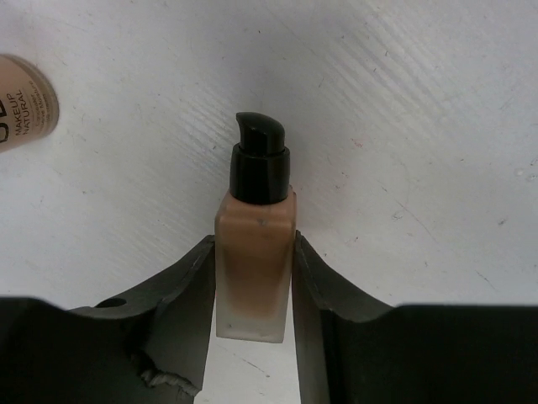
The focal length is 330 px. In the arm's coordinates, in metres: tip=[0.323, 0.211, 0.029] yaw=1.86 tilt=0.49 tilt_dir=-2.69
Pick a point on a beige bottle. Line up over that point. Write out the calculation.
Beige bottle: at (255, 269)
Where the gripper would land: (255, 243)
Gap right in the image ~ 0.003 m
Gap up in the image ~ -0.002 m
Image right, in the arm's axes = (cos(yaw), sin(yaw)) = (cos(1.86), sin(1.86)) = (-0.285, 0.958)
Image up, in the arm's axes = (-sin(yaw), cos(yaw)) = (-0.958, -0.285)
Move = gap right * image right + gap up * image up = 0.003 * (-0.285, 0.958) + (-0.002) * (-0.958, -0.285) = (0.001, 0.003) m
Target = tip + move = (0.323, 0.211) + (0.001, 0.003) = (0.324, 0.214) m
Length of the move = sqrt(0.001**2 + 0.003**2) = 0.003 m
Lined up before moving (within 0.02 m)? 0.003 < 0.02, so yes
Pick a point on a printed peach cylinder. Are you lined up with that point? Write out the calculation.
Printed peach cylinder: at (21, 97)
Where the gripper would land: (255, 243)
Gap right in the image ~ -0.088 m
Gap up in the image ~ 0.063 m
Image right, in the arm's axes = (cos(yaw), sin(yaw)) = (cos(1.86), sin(1.86)) = (-0.285, 0.958)
Image up, in the arm's axes = (-sin(yaw), cos(yaw)) = (-0.958, -0.285)
Move = gap right * image right + gap up * image up = -0.088 * (-0.285, 0.958) + 0.063 * (-0.958, -0.285) = (-0.035, -0.102) m
Target = tip + move = (0.323, 0.211) + (-0.035, -0.102) = (0.288, 0.109) m
Length of the move = sqrt((-0.035)**2 + (-0.102)**2) = 0.108 m
Lined up (within 0.02 m)? 0.108 >= 0.02, so no
